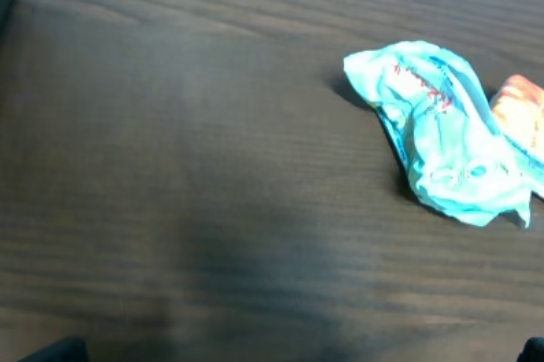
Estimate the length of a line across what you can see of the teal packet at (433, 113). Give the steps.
Actual size ≈ 10.3 cm
Edges: (393, 44), (493, 217)
Apparent size = √((493 − 393)² + (217 − 44)²) = 200 px
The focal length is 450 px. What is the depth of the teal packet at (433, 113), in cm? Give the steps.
Depth = focal length × actual size / apparent size = 450 × 10.3 / 200 = 23.2 cm
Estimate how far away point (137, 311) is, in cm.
17.8
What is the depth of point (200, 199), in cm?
20.8
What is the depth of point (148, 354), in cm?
17.1
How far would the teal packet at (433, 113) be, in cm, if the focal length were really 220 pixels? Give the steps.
Depth = focal length × actual size / apparent size = 220 × 10.3 / 200 = 11.3 cm
